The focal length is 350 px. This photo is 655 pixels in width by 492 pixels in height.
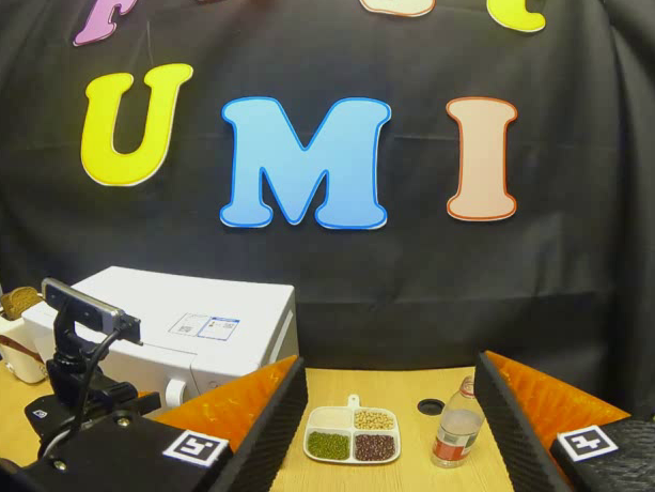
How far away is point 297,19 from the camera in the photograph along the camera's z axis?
1.946ft

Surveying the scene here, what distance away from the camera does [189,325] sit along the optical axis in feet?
1.439

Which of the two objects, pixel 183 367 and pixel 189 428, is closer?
pixel 189 428

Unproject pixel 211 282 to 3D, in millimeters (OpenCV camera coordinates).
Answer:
(-218, 80, 607)

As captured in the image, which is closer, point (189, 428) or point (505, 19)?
point (189, 428)

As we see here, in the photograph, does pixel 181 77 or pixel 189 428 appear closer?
pixel 189 428

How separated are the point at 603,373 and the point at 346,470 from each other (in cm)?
71.2

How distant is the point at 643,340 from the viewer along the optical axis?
1.624ft

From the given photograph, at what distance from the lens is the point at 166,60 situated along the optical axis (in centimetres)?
61.8

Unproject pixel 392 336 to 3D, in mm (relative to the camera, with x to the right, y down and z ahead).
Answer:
(132, 221, 696)

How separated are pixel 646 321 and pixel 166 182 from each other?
1.126 metres

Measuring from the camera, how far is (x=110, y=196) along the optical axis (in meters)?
0.683

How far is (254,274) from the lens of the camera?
699 millimetres

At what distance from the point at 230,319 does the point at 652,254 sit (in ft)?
2.760

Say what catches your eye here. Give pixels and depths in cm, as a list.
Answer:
- bottle [456, 436]: 36.8 cm

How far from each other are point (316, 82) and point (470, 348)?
2.388ft

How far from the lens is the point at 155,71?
2.031 feet

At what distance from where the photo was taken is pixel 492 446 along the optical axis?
43.5cm
